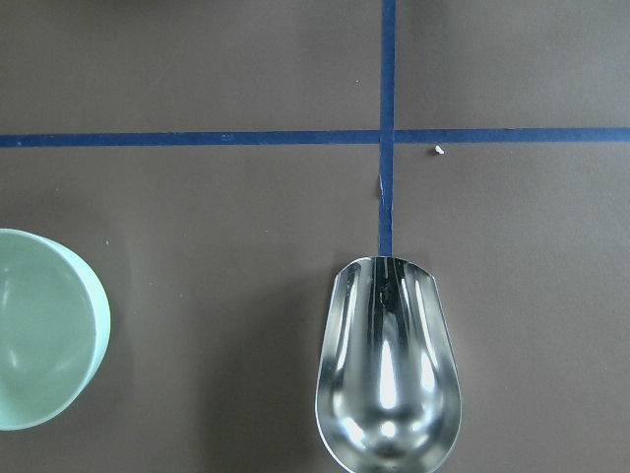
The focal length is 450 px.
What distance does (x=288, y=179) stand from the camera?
0.346 meters

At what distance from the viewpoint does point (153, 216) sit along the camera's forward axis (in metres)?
0.354

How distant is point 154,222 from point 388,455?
242 mm

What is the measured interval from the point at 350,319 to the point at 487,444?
0.467ft

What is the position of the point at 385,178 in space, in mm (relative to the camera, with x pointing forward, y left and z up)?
(341, -52, 42)

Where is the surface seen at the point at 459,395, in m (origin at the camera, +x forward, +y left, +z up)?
(0.312, -0.098, -0.110)

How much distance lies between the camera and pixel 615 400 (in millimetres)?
333

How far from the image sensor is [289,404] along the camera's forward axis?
0.350 m

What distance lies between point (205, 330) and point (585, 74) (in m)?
0.341

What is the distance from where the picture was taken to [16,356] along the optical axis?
35.5 centimetres

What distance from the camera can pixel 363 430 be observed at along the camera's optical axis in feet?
1.032

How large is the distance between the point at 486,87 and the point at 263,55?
0.168 m

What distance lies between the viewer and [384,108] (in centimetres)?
34.0

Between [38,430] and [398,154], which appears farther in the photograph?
[38,430]

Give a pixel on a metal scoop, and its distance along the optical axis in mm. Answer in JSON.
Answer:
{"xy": [388, 365], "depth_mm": 318}

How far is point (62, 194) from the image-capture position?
1.179ft

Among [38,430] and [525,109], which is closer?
[525,109]
